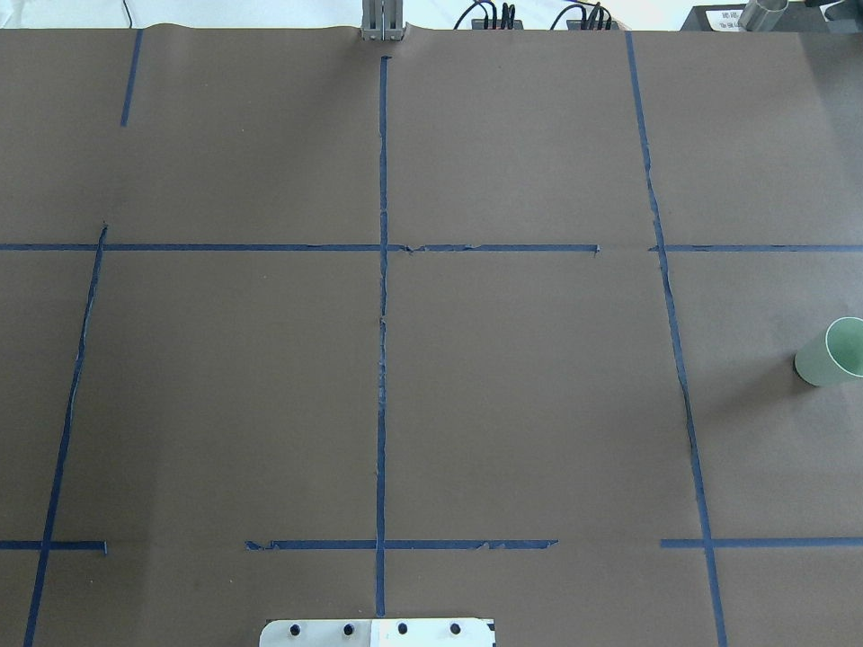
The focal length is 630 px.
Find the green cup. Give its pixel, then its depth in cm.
(851, 346), 80.6 cm
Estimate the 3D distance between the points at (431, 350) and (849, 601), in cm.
57.5
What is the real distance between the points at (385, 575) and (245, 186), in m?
0.58
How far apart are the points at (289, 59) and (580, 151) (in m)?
0.49
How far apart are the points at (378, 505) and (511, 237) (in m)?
0.42
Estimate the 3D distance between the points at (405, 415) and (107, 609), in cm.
41.6
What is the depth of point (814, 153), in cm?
96.5
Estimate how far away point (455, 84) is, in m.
1.00
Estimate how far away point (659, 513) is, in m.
0.77
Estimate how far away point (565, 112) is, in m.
0.98
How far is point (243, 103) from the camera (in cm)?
98.4
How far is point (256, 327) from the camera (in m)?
0.85
